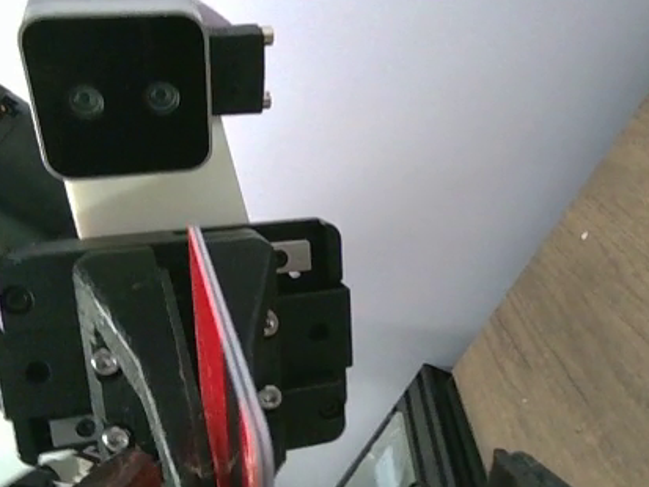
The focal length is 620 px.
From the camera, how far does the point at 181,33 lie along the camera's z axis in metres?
0.147

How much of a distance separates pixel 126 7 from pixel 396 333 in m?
0.625

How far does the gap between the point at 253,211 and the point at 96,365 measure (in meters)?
0.522

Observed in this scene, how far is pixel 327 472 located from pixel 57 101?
0.773 m

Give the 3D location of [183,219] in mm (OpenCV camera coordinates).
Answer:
(-41, -7, 178)

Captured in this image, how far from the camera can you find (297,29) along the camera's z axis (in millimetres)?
591

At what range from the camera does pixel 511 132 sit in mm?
631

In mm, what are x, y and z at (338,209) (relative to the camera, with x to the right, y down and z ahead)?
(15, -36, 667)

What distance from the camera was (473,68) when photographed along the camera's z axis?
60.5 centimetres

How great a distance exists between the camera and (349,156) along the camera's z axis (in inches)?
25.30

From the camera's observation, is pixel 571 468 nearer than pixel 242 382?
No

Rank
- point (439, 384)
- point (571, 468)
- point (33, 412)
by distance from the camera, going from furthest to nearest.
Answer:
point (439, 384), point (571, 468), point (33, 412)

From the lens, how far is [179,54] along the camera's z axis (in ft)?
0.490

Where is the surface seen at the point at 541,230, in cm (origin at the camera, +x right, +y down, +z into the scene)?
(23.7, -1.4, 67.4)

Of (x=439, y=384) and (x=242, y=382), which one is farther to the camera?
(x=439, y=384)

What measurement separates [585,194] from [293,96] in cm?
29.5

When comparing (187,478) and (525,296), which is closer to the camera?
(187,478)

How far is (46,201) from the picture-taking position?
0.224 metres

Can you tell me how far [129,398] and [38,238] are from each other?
9.9 centimetres

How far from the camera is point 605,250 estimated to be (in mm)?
511

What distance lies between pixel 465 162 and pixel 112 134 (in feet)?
1.748

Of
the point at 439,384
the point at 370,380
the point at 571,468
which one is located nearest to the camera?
the point at 571,468

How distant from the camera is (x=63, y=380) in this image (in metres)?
0.169
